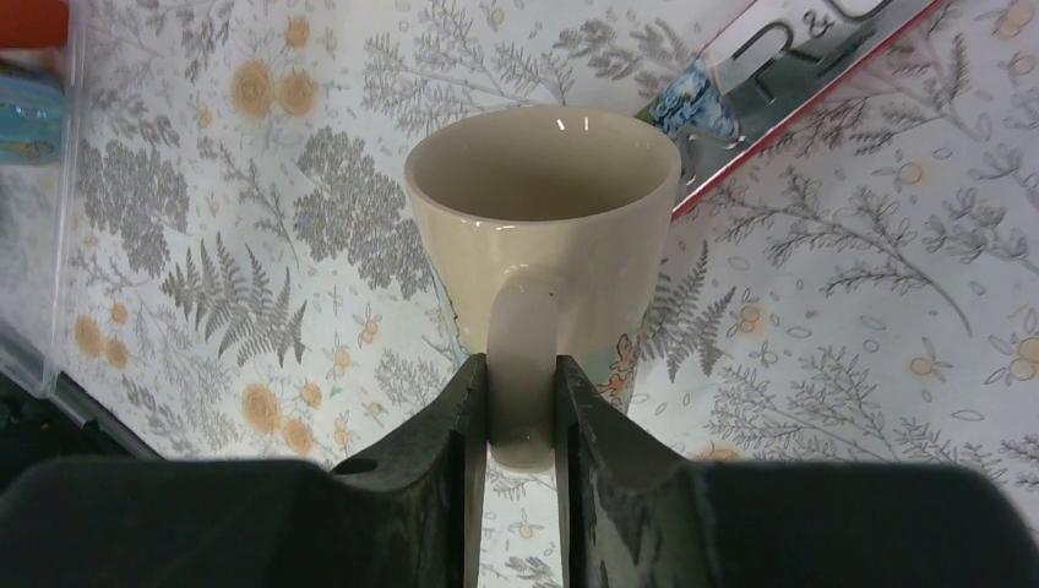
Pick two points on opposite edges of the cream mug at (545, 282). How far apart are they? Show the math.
Real size ≈ 7.6 cm
Edges: (443, 312), (662, 249)
Size in pixels = sqrt((662 - 443)^2 + (312 - 249)^2) = 228 px
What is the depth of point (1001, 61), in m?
0.220
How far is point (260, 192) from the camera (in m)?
0.382
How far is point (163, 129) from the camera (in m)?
0.408
